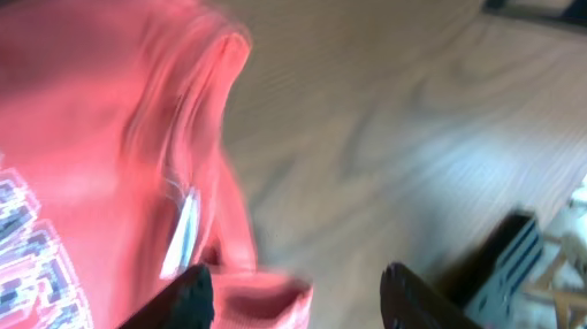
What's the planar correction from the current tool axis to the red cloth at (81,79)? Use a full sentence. It's 109 millimetres left and 21 millimetres up in the gripper's frame.
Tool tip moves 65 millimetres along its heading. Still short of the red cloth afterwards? yep
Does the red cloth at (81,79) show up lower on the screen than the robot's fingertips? Nope.
